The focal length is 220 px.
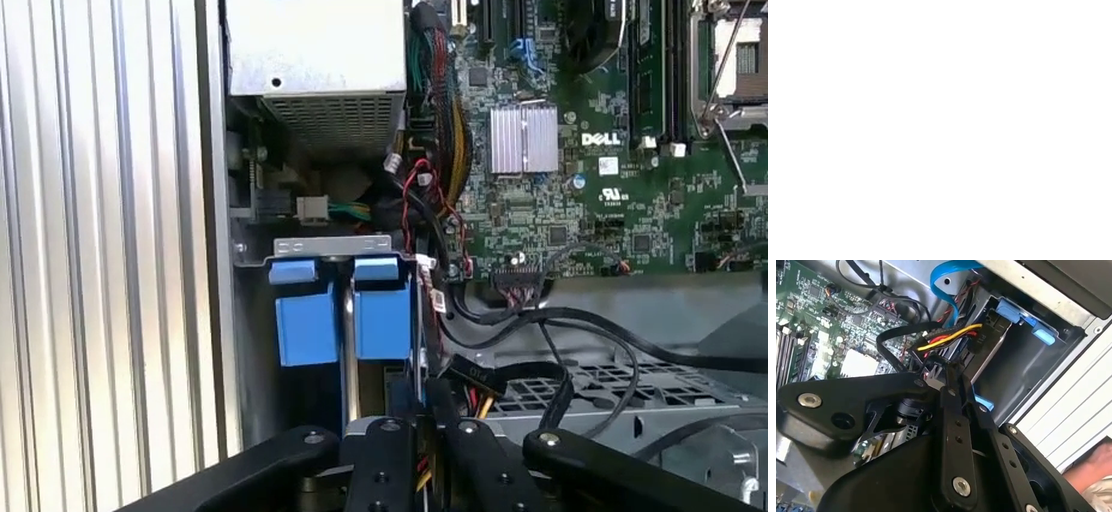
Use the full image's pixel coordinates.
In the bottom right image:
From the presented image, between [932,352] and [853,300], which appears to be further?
[853,300]

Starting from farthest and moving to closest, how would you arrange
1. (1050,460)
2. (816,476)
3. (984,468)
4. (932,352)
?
(1050,460) > (932,352) > (984,468) > (816,476)

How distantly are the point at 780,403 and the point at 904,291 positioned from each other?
0.249m

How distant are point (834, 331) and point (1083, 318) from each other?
29.0cm

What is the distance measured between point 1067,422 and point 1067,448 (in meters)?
0.068

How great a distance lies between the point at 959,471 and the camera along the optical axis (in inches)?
2.65

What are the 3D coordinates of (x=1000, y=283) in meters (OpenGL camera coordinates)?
(0.037, 0.067, -0.143)

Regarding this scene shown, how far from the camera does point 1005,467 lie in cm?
7.7

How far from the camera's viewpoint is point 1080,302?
0.434ft

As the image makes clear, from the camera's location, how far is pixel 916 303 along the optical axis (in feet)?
0.915

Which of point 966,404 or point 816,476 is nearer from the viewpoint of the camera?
point 816,476

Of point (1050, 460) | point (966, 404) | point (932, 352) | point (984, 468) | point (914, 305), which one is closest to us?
point (984, 468)

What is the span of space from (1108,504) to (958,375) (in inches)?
32.27

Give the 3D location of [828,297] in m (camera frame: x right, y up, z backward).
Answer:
(-0.146, 0.112, -0.276)

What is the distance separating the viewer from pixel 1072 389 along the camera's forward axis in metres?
0.359

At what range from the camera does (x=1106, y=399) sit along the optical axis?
0.368 meters

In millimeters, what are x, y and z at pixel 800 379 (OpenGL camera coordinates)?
(-219, 10, -334)

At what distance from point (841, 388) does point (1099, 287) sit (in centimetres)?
15.0

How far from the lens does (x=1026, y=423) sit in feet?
1.308

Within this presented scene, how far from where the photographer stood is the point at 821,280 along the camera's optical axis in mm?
268

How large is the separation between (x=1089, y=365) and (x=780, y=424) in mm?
391

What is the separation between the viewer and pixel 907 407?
10.4 centimetres
